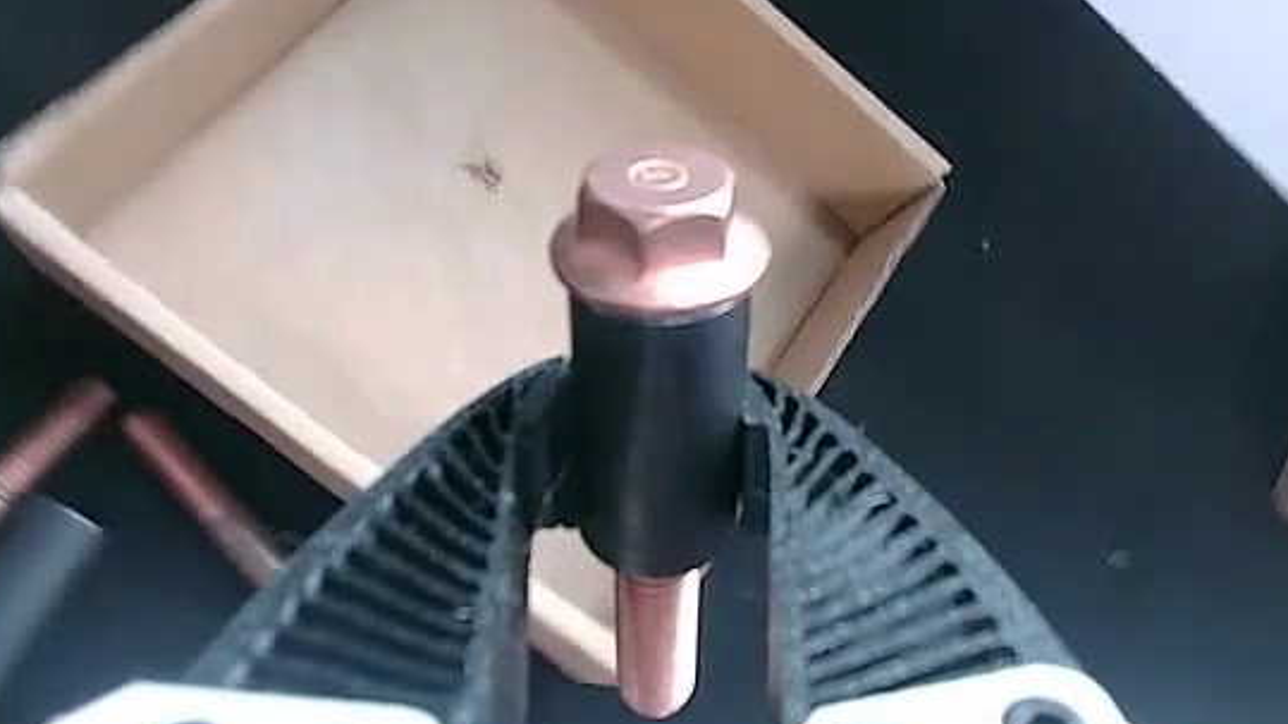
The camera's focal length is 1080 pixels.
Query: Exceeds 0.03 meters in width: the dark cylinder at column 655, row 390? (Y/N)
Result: N
